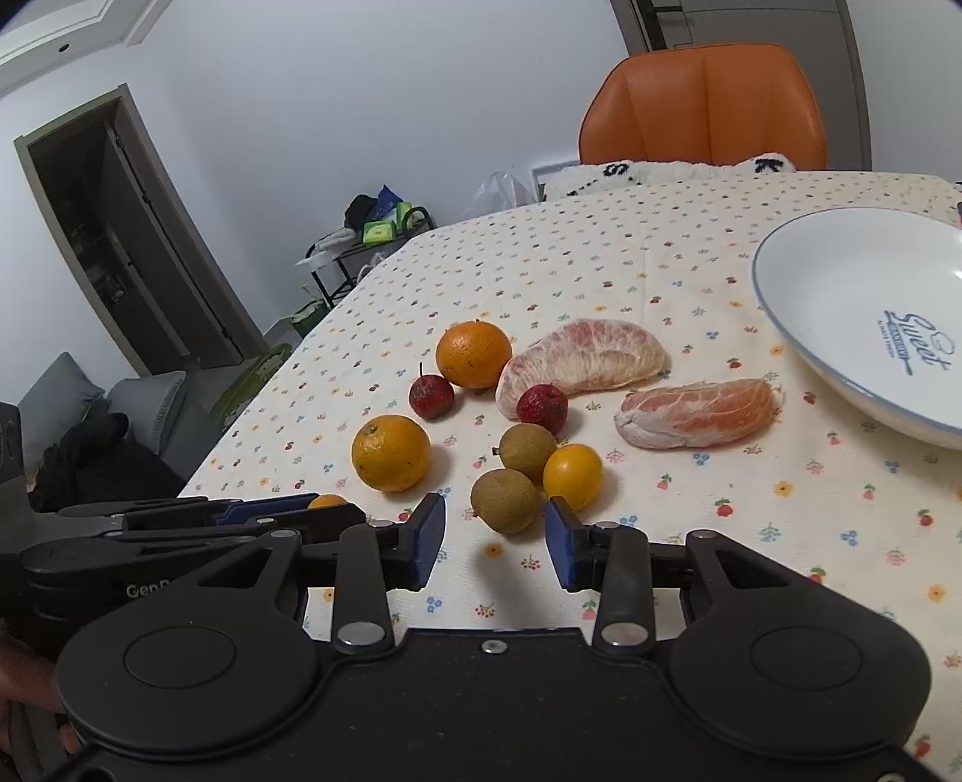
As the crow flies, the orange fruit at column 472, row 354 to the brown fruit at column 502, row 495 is 9.3 cm.
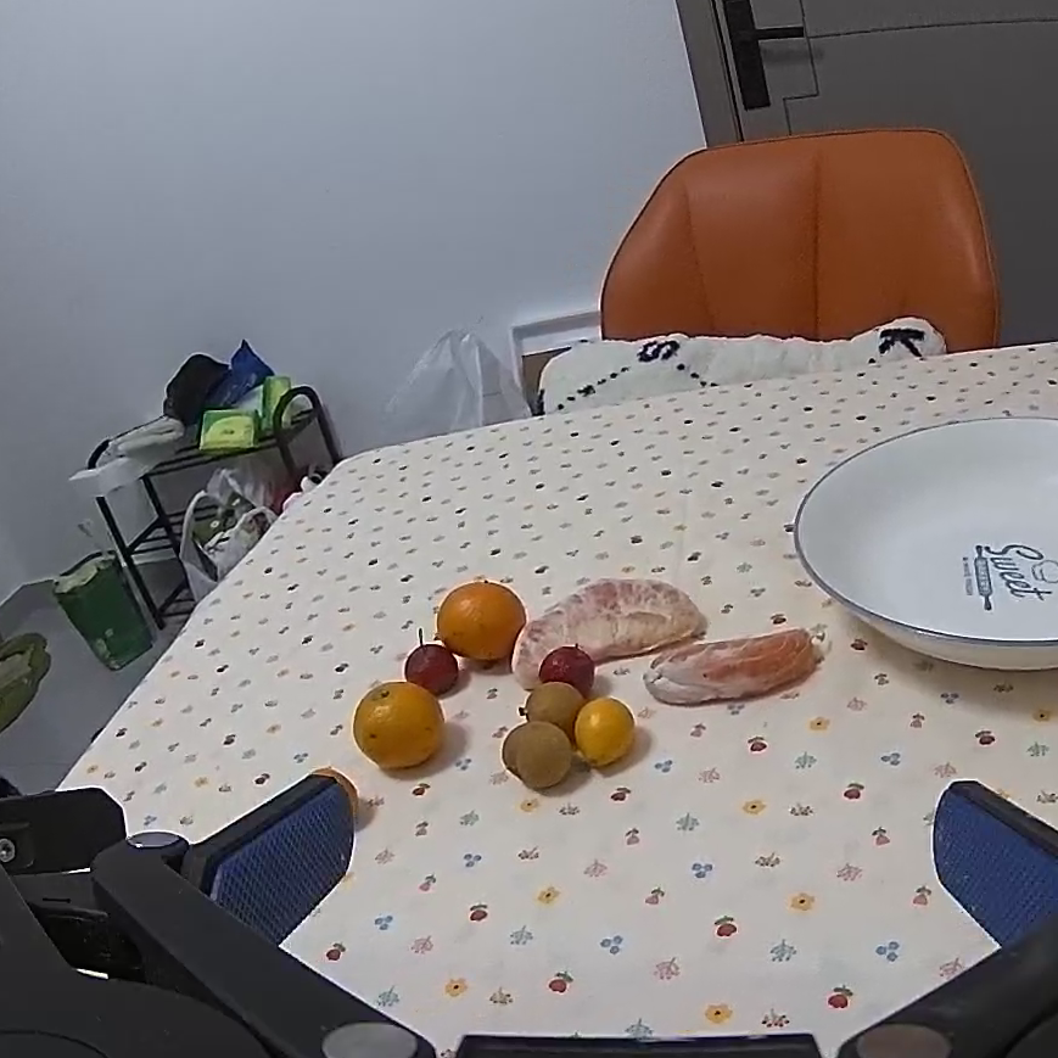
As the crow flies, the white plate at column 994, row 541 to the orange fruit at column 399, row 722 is 29.2 cm.
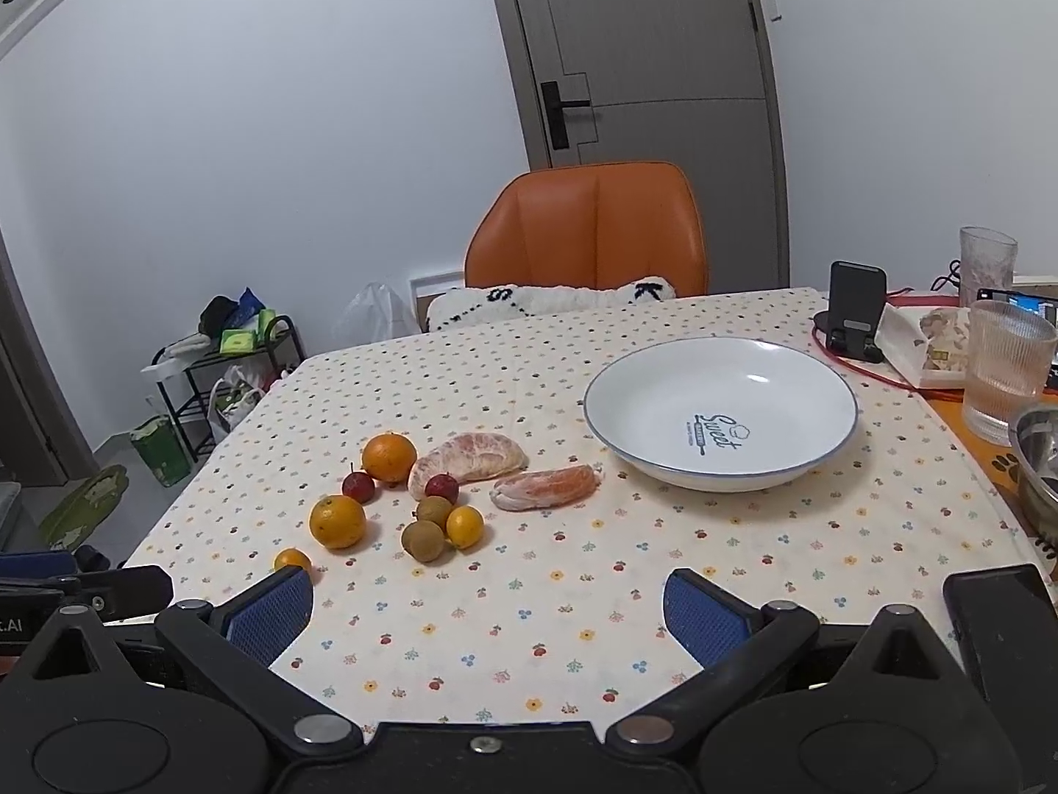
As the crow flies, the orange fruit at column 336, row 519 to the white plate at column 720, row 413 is 30.2 cm.
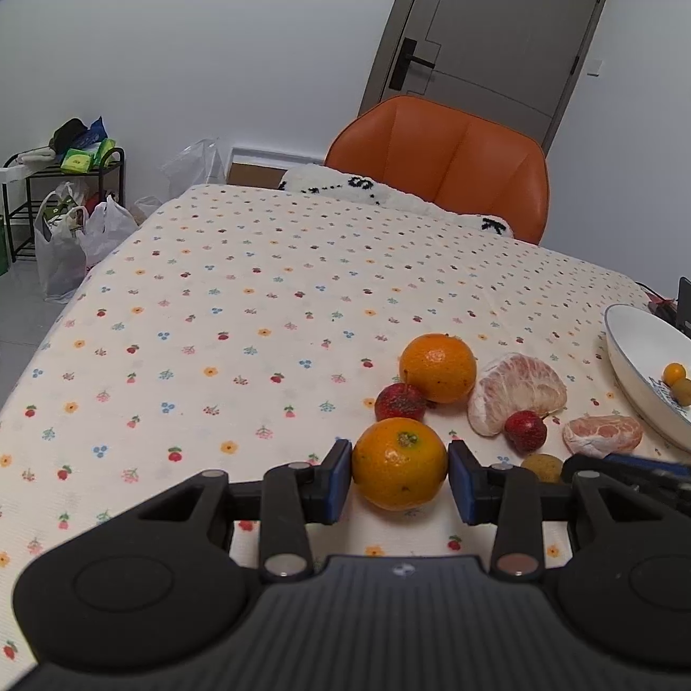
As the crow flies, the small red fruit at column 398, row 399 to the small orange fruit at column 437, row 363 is 2.9 cm.
